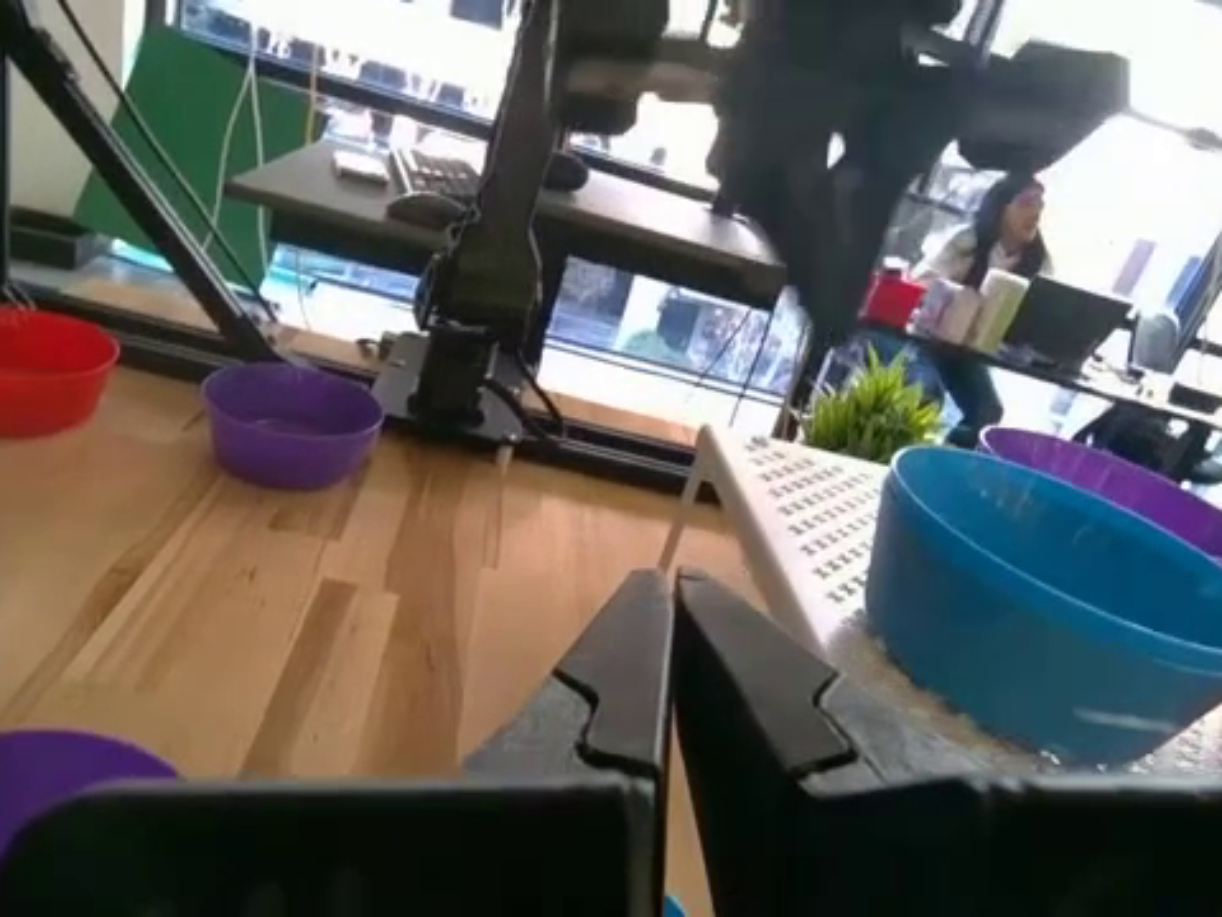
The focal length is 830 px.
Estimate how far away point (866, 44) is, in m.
0.242
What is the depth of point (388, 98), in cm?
318.2
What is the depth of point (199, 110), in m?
3.174
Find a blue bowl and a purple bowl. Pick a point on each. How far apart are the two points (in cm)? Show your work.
Blue bowl: at (1055, 615), depth ≈ 21.1 cm
Purple bowl: at (291, 444), depth ≈ 52.8 cm
Gap across the image ≈ 31.8 cm
Depth gap = 52.8 - 21.1 = 31.7 cm
Distance = √(gap across the image² + depth gap²) = √(31.8² + 31.7²) = 44.9 cm
